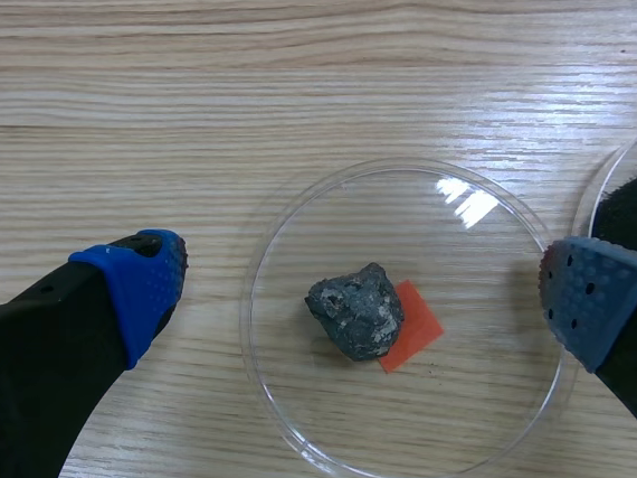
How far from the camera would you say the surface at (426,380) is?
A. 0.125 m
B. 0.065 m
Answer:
A
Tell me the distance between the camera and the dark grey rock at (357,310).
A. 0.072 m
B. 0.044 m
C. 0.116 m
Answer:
C
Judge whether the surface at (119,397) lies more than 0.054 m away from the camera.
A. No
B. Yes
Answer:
B
